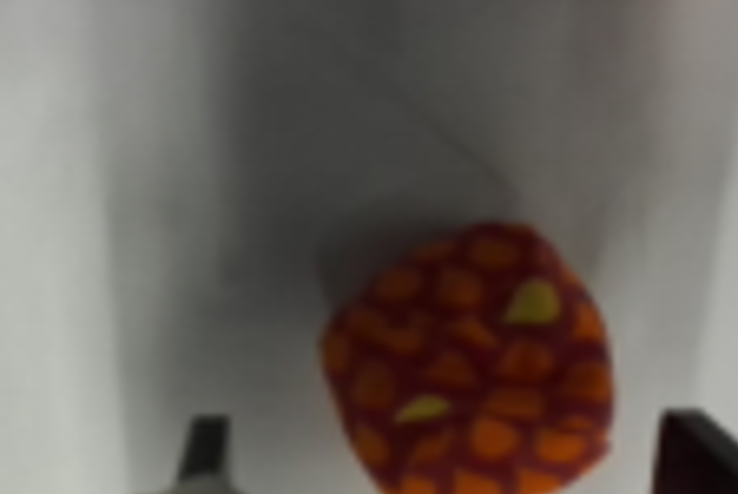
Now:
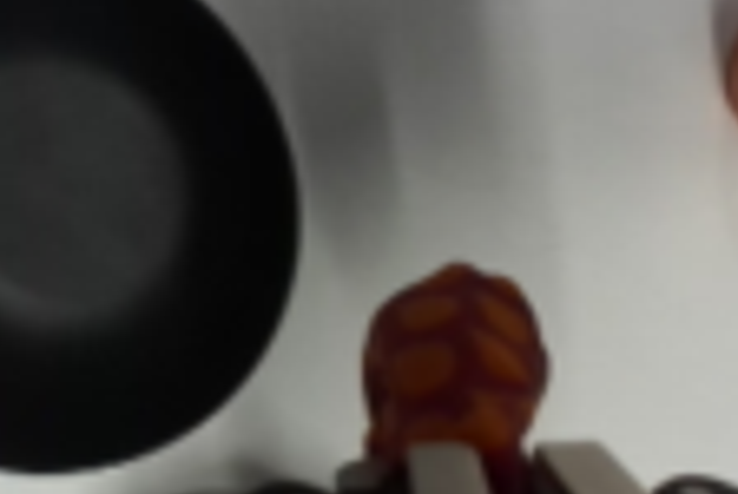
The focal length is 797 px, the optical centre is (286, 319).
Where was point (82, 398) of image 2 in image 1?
out of view
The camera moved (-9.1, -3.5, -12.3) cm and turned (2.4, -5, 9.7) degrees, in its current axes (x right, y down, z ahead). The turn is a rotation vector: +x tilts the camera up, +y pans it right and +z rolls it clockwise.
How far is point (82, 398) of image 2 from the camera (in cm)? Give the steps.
Match in image 1: out of view, so can't triangulate
Depth ≈ 29.5 cm
